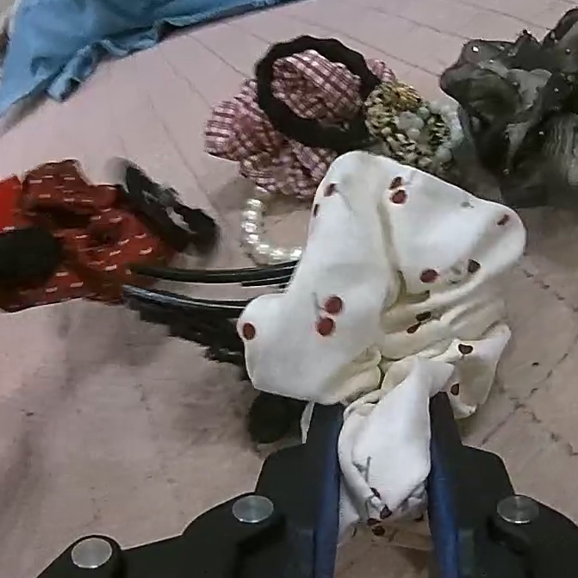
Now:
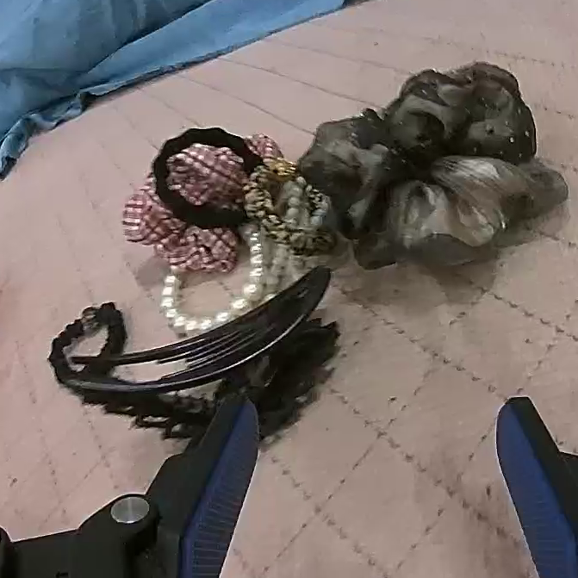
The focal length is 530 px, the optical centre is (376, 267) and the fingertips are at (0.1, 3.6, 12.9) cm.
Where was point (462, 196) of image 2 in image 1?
out of view
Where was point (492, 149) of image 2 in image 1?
out of view
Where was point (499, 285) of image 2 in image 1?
out of view
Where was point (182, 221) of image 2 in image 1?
[280, 136]
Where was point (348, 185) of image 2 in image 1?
[502, 108]
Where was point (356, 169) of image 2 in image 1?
[515, 89]
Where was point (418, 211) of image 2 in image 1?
out of view
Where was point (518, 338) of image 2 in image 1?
out of view
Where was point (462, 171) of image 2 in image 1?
out of view
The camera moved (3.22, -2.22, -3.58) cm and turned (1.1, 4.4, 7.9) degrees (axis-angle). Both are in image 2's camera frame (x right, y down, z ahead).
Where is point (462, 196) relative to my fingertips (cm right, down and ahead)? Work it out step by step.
Match in image 1: out of view, so can't triangulate
Depth by eye ≈ 19.3 cm
Right of the camera = (x − centre x) × depth ÷ focal length = (462 − 376) × 19.3 ÷ 530 = 3.1 cm
Down from the camera = (y − centre y) × depth ÷ focal length = (196 − 267) × 19.3 ÷ 530 = -2.6 cm
From the fingertips = (right, down, depth) − fingertips = (3.1, -2.6, 19.3) − (0.1, 3.6, 12.9) = (3.0, -6.2, 6.4) cm
If I closed now, would that point be between the fingertips? no
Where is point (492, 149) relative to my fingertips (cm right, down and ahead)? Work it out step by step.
Match in image 1: out of view, so can't triangulate
Depth by eye ≈ 20.2 cm
Right of the camera ≈ 4.6 cm
Down from the camera ≈ -4.7 cm
From the fingertips = (right, down, depth) − fingertips = (4.6, -4.7, 20.2) − (0.1, 3.6, 12.9) = (4.5, -8.3, 7.3) cm
If I closed now, would that point be between the fingertips? no
